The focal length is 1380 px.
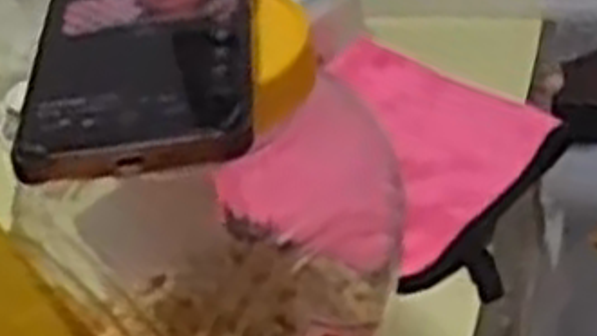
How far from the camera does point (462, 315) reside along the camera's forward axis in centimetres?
64.2

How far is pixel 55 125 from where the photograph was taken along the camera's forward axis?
436mm

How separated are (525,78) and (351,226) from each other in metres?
0.358

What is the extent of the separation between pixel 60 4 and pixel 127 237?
13.6cm

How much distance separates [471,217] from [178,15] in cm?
23.9

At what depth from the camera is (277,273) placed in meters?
0.593

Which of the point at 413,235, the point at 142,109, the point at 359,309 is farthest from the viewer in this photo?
the point at 413,235

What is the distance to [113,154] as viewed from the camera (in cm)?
42.1

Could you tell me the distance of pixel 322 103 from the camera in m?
0.537

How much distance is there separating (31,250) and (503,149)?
24.9 centimetres

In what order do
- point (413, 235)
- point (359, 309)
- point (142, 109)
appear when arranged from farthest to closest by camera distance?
1. point (413, 235)
2. point (359, 309)
3. point (142, 109)

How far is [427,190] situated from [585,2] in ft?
0.758

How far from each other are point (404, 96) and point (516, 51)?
175 mm

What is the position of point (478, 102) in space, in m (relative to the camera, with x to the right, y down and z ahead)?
(0.097, -0.035, 0.733)

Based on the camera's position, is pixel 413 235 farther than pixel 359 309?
Yes

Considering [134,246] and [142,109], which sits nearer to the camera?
[142,109]

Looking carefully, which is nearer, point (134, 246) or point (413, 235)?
point (134, 246)

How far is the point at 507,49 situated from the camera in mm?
897

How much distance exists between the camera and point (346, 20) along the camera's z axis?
2.667 feet

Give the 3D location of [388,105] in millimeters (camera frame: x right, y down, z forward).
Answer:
(48, -33, 732)

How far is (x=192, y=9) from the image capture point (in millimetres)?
489

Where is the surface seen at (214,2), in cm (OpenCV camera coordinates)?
(-2.9, -5.7, 47.8)

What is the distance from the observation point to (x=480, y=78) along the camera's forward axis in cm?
94.2
